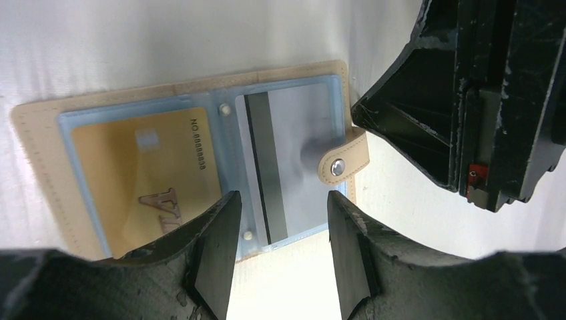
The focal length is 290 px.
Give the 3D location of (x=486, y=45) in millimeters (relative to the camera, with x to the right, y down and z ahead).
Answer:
(57, -33, 82)

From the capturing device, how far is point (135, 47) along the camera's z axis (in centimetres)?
12.4

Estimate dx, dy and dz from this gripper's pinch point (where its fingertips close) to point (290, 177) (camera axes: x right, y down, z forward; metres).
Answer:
(0.004, -0.009, 0.015)

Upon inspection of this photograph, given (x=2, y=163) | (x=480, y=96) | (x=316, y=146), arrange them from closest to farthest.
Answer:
(x=480, y=96) < (x=2, y=163) < (x=316, y=146)

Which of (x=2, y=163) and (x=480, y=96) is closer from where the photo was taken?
(x=480, y=96)

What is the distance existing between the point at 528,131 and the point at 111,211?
0.512ft

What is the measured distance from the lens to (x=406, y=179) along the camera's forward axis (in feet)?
0.743

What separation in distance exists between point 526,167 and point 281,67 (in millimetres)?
116

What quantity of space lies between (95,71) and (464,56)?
13.8cm

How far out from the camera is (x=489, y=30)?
79 millimetres

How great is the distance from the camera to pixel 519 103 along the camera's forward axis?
7.9 cm

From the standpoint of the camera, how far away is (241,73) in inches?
5.78

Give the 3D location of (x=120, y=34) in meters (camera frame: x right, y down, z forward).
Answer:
(-0.070, -0.053, 0.120)

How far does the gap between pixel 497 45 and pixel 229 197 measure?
11.0cm

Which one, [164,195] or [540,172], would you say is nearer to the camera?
[540,172]

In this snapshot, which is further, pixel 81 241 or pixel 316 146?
pixel 316 146

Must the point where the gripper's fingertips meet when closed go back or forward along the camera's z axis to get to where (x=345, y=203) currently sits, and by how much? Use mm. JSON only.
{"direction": "back", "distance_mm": 27}

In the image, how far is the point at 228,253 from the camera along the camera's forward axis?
0.114 meters

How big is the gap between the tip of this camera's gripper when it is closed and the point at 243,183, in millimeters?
22

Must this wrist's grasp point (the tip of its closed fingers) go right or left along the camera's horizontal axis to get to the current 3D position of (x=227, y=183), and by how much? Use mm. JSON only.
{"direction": "left", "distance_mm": 29}

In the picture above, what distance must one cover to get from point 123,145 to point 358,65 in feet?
0.457

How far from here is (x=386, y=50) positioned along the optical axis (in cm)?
18.9

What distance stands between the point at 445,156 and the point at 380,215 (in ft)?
0.336

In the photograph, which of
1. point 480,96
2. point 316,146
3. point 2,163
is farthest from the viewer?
point 316,146

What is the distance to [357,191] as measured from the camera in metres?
0.205

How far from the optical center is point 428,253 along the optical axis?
0.238ft

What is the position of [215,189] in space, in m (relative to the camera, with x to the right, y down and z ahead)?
(-0.037, 0.014, 0.147)
